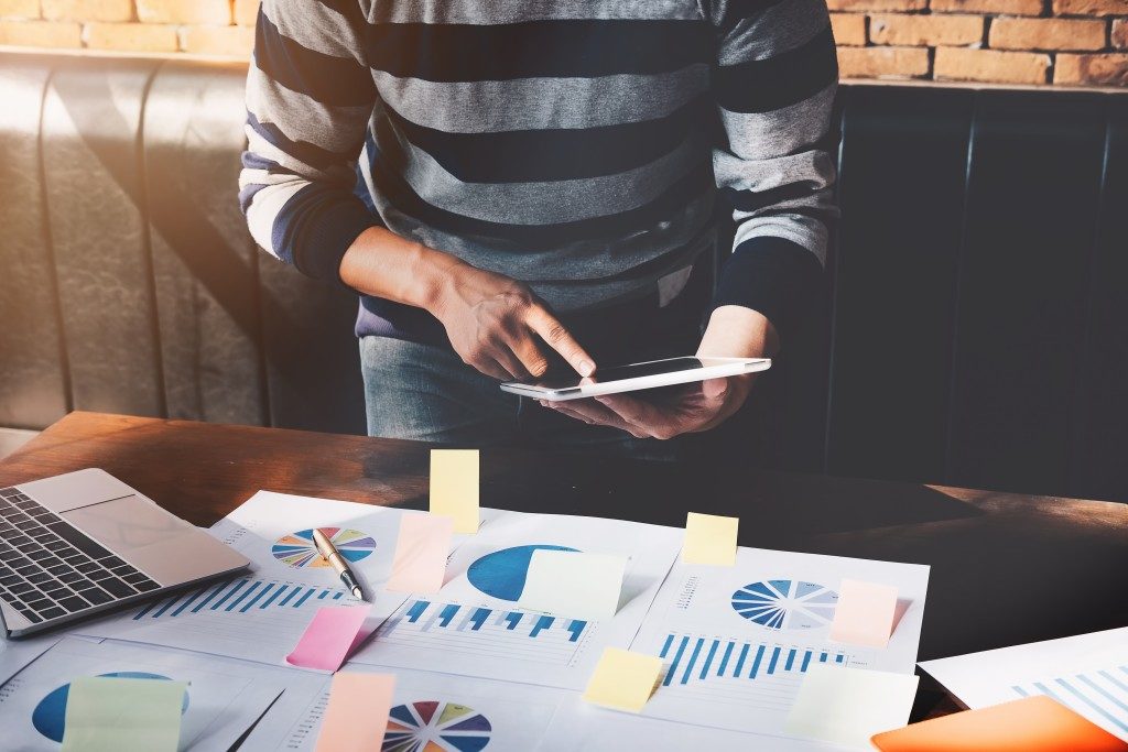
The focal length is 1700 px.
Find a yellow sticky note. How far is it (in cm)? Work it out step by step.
Location: (456, 486)
Endpoints: (451, 449), (463, 532)
Size in the image = √((463 − 451)² + (532 − 449)²) = 84 px
True size ≈ 6.7 cm
Depth = focal length × true size / size in the image = 1700 × 6.7 / 84 = 135.6 cm
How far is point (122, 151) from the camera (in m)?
1.898
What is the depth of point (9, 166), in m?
1.940
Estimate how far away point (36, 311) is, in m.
1.969
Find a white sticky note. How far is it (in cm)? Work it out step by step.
Location: (574, 584)
Endpoints: (524, 584), (621, 582)
Size in the image = √((621 − 524)² + (584 − 582)²) = 97 px
True size ≈ 6.9 cm
Depth = focal length × true size / size in the image = 1700 × 6.9 / 97 = 120.9 cm
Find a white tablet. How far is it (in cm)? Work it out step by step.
Location: (637, 378)
Endpoints: (503, 389), (769, 360)
Size in the image = √((769 − 503)² + (389 − 360)²) = 268 px
True size ≈ 25.8 cm
Depth = focal length × true size / size in the image = 1700 × 25.8 / 268 = 163.7 cm
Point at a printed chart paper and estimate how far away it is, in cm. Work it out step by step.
Location: (273, 579)
Endpoints: (80, 630), (419, 512)
Size in the image = √((419 − 80)² + (630 − 512)²) = 359 px
True size ≈ 25.9 cm
Depth = focal length × true size / size in the image = 1700 × 25.9 / 359 = 122.6 cm
